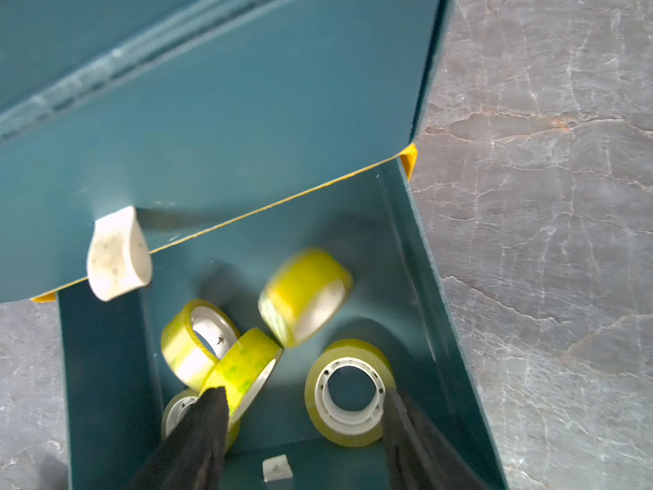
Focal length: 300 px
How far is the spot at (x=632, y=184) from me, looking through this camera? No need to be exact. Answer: 17cm, roughly.
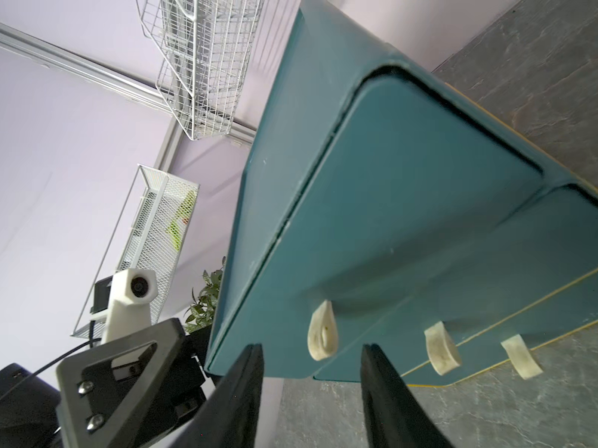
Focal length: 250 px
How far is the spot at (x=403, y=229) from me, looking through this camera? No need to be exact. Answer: 8cm, roughly.
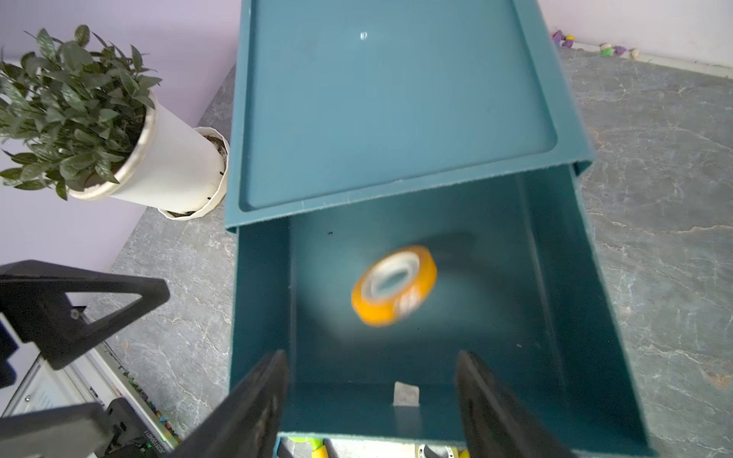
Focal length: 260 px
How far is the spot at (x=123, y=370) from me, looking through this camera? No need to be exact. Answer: 42cm, roughly.
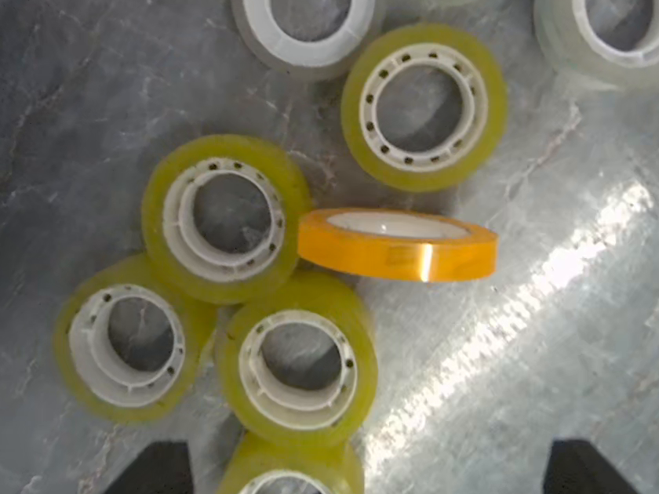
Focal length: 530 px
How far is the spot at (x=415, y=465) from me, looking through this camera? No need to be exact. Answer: 19cm, roughly.
